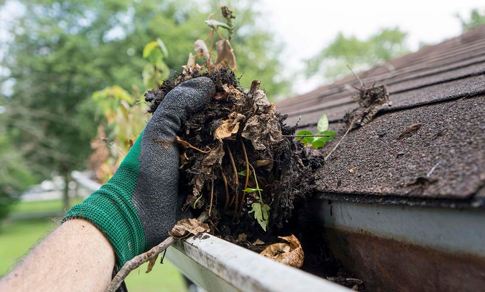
Side to side, the width of the clump of debris near x=241, y=159 is about 123 millimetres.
As the crow flies, the green knit glove near x=146, y=179 to the dry stick near x=246, y=174 is 92 millimetres.
